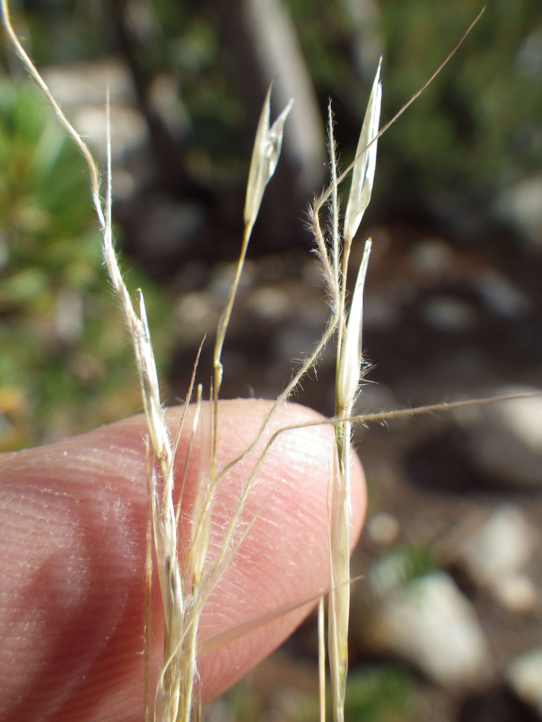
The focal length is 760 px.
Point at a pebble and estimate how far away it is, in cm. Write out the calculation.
Position in the image: (434, 632)
Edge pixels: (389, 594), (485, 676)
Size in the image = sqrt((485 - 389)^2 + (676 - 594)^2) = 126 px
Actual size ≈ 8.0 cm
Depth = focal length * actual size / size in the image = 760 * 8.0 / 126 = 48.3 cm
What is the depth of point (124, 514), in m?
0.259
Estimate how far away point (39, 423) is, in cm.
40.7
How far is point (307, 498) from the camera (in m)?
0.284
